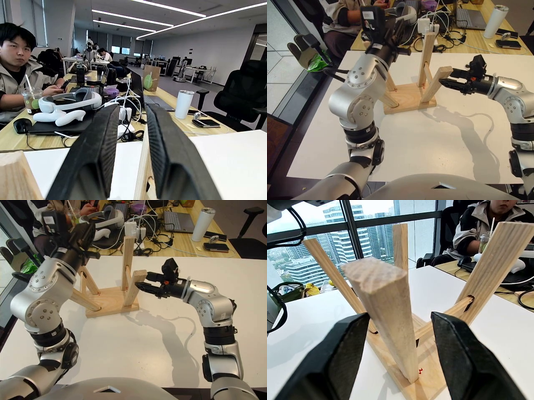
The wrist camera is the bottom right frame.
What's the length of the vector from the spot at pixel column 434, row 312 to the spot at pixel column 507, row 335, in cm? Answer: That's roughly 30.5 centimeters.
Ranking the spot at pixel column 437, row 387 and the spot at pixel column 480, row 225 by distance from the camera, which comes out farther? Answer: The spot at pixel column 480, row 225 lies farther out.
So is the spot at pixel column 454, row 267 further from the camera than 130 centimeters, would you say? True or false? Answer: false
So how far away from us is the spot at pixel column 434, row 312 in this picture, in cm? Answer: The depth is 9.6 centimeters.
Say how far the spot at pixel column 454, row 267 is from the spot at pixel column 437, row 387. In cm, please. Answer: It's about 62.4 centimeters.
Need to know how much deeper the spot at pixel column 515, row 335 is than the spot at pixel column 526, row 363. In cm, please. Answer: The gap is 5.3 centimeters.
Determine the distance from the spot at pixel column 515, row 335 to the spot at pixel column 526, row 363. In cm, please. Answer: 7.2 centimeters or so.
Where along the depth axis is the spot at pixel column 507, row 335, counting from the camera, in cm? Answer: Maybe 29.4 centimeters.
